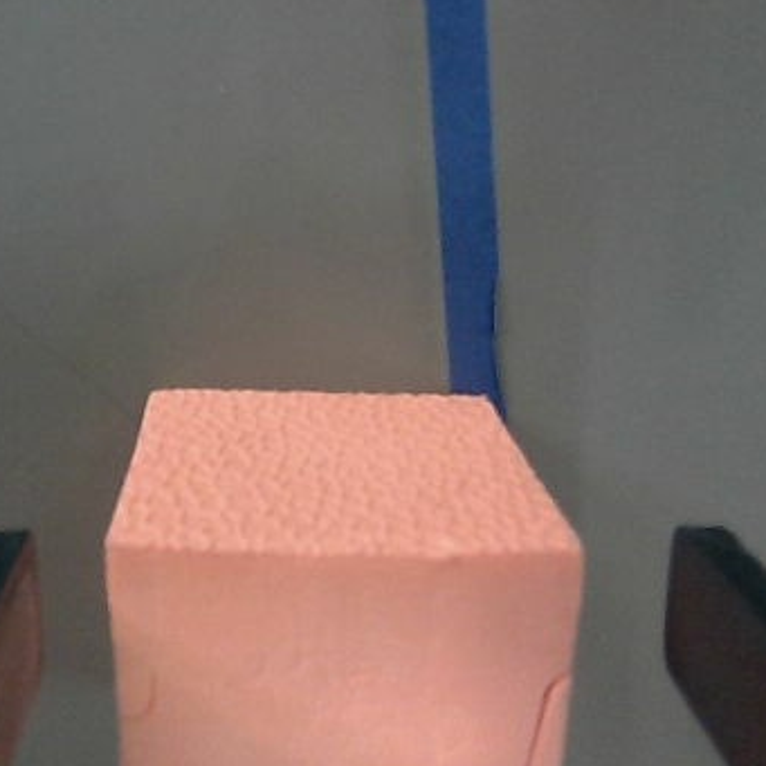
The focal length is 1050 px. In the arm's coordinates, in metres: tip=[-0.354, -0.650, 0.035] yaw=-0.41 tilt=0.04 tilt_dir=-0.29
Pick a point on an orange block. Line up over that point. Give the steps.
Orange block: at (342, 573)
Spot straight below the gripper: (350, 557)
Error right in the image ≈ -0.003 m
Error up in the image ≈ 0.010 m
Image right, in the arm's axes = (cos(yaw), sin(yaw)) = (cos(-0.41), sin(-0.41)) = (0.917, -0.399)
Image up, in the arm's axes = (-sin(yaw), cos(yaw)) = (0.399, 0.917)
Move = error right * image right + error up * image up = -0.003 * (0.917, -0.399) + 0.010 * (0.399, 0.917) = (0.001, 0.010) m
New position = tip + move = (-0.354, -0.650) + (0.001, 0.010) = (-0.353, -0.640) m
Distance to move = sqrt(0.001^2 + 0.010^2) = 0.010 m
Lined up already (within 0.02 m)? 0.010 < 0.02, so yes
